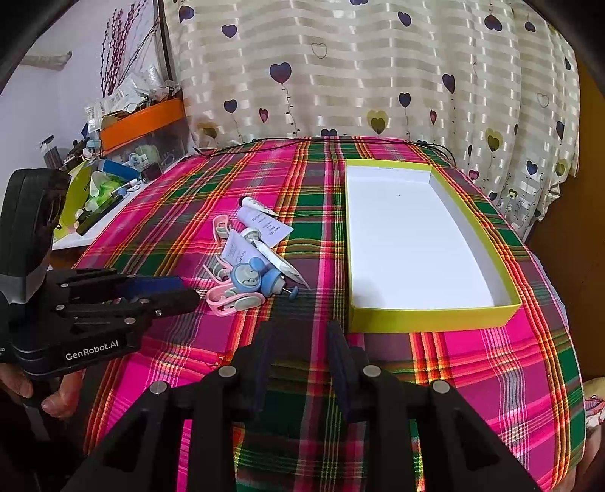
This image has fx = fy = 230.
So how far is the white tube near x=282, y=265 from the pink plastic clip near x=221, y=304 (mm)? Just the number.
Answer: 60
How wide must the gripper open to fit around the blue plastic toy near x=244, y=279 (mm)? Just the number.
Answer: 23
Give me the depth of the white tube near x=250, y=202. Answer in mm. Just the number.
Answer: 299
